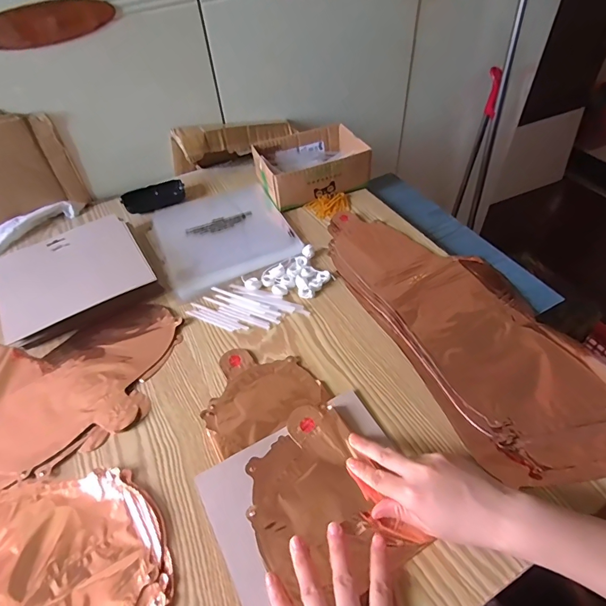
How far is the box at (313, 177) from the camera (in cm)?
71.9
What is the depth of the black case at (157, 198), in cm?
74.1
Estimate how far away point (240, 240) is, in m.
0.659
